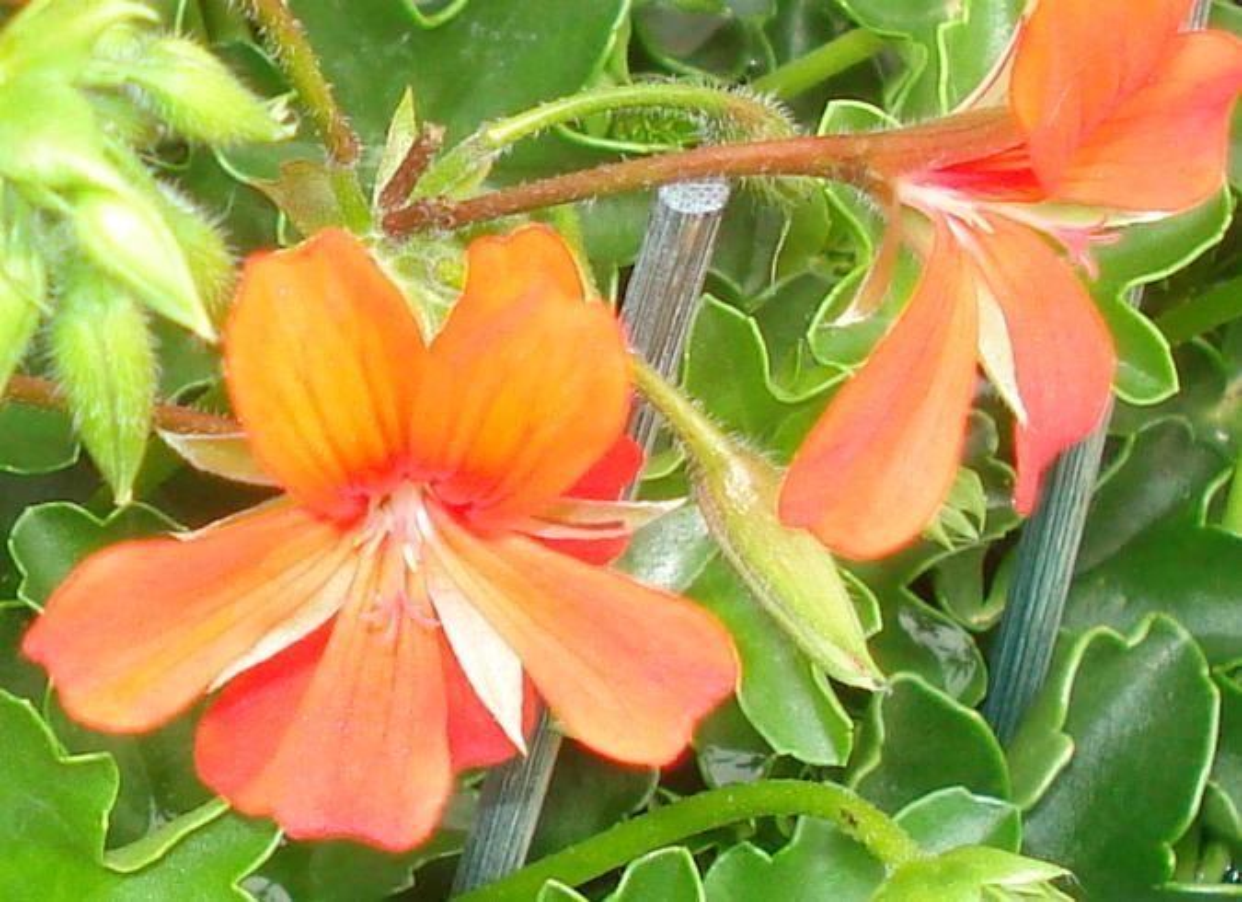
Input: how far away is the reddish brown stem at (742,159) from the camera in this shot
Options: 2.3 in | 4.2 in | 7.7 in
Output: 7.7 in
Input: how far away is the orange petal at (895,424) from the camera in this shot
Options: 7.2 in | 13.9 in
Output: 7.2 in
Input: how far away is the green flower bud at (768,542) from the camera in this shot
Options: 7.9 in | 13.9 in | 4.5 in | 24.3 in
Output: 7.9 in
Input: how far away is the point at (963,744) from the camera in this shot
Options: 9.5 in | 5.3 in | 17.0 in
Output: 9.5 in
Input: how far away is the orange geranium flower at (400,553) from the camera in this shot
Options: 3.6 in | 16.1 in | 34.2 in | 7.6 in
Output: 7.6 in
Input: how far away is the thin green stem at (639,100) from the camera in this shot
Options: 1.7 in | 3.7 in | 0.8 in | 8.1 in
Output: 8.1 in
